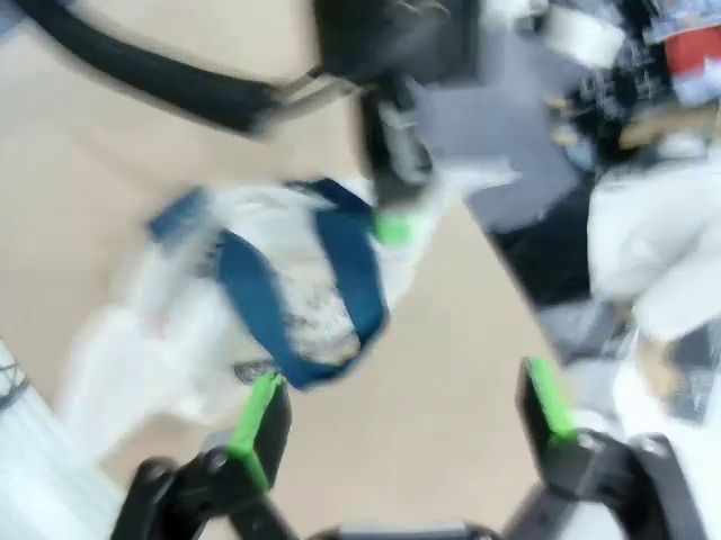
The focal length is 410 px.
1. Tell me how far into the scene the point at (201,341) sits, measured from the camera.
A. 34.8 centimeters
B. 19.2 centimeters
A
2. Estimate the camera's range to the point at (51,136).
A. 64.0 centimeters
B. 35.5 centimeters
B
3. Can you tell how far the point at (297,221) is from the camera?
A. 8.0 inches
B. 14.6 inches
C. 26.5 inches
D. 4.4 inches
B
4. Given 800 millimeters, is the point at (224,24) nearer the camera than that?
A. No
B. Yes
B
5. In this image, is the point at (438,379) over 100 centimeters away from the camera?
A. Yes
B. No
B
